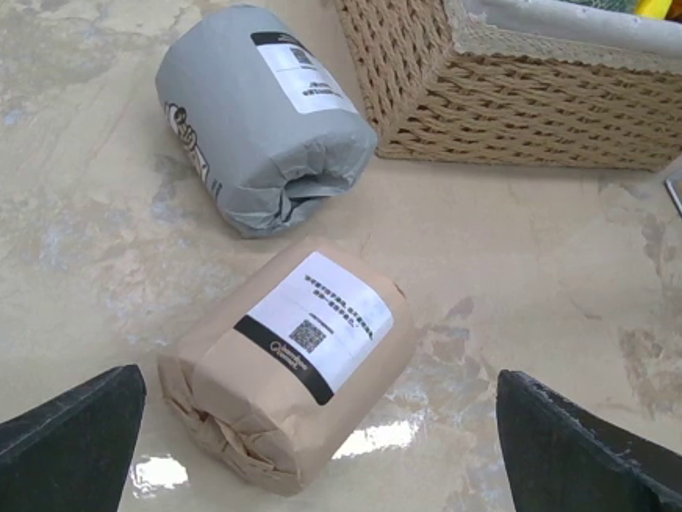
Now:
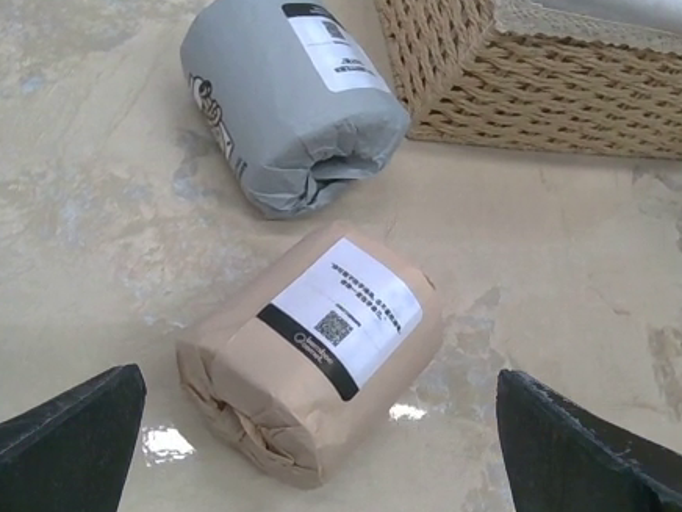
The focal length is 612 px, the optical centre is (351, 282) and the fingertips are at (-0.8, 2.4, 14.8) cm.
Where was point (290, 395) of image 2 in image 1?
[267, 401]
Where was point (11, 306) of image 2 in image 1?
out of view
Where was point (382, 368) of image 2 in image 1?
[356, 374]
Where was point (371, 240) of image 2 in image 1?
[344, 253]
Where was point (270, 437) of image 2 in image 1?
[250, 443]
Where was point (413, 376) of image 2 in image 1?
[388, 382]
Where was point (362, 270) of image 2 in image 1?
[333, 280]
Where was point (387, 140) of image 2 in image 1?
[355, 158]
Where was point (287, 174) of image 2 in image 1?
[261, 193]
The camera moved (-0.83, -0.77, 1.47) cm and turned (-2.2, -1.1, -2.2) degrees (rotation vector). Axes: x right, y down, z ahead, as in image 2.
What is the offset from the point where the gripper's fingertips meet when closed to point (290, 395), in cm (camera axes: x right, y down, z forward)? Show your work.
Same point in image 1: (267, 401)
Lens distortion: small
With the camera's turn undone = (267, 401) rotated by (2.2, 1.1, 2.2) degrees = (275, 373)
Parallax in y = 373 − 395 = -22 px
Pixels from centre = 373 − 282 = 91 px
Depth = (focal length × move down − pixels from centre × move ahead) / parallax = (612 × (-0.77) − 91 × 1.47) / (-22) = (-471.24 − 133.77) / (-22) = -605.01 / (-22) = 27.5 cm
Right of the camera = (x − centre x) × depth / focal length = (290 − 351) × 27.5 / 612 = -2.7 cm
Down from the camera = (y − centre y) × depth / focal length = (395 − 282) × 27.5 / 612 = 5.1 cm
From the fingertips = (right, down, depth) − fingertips = (-2.7, 5.1, 27.5) − (-0.8, 2.4, 14.8) = (-1.9, 2.7, 12.7) cm
If I closed now, would that point be between the fingertips? no
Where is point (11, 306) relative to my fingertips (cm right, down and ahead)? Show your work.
Same point in image 1: out of view, so can't triangulate
Depth ≈ 34.5 cm
Right of the camera = (x − centre x) × depth / focal length = (11 − 351) × 34.5 / 612 = -19.2 cm
Down from the camera = (y − centre y) × depth / focal length = (306 − 282) × 34.5 / 612 = 1.4 cm
From the fingertips = (right, down, depth) − fingertips = (-19.2, 1.4, 34.5) − (-0.8, 2.4, 14.8) = (-18.4, -1.0, 19.7) cm
If I closed now, would that point be between the fingertips? no
